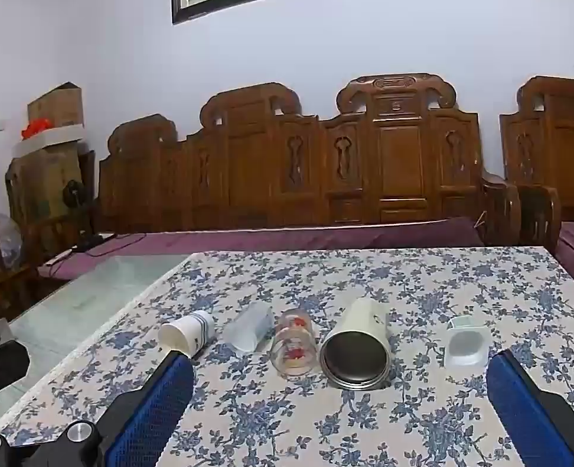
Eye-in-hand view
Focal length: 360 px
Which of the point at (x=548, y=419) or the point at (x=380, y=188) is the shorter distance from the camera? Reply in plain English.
The point at (x=548, y=419) is in front.
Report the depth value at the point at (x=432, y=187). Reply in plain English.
Depth: 1.44 meters.
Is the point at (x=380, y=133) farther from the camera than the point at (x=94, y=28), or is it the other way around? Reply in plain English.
Looks like the point at (x=94, y=28).
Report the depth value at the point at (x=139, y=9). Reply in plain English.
The point at (x=139, y=9) sits about 1.77 meters away.
